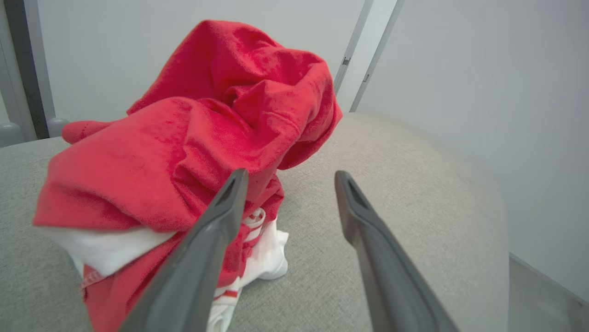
Give the pixel coordinates of a grey seat. Not visible? Then just say "n/a".
=> (391,184)
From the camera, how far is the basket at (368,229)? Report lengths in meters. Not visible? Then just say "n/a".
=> n/a
